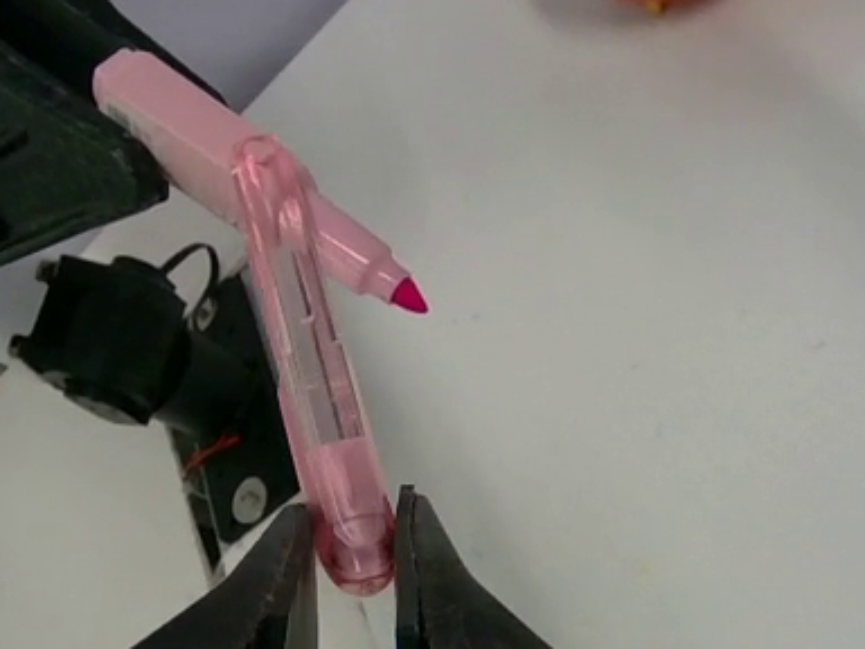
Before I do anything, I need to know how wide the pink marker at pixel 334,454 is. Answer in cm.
about 1.2 cm
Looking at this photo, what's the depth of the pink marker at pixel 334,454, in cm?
about 14.7 cm
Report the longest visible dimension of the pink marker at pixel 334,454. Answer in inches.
about 3.3 in
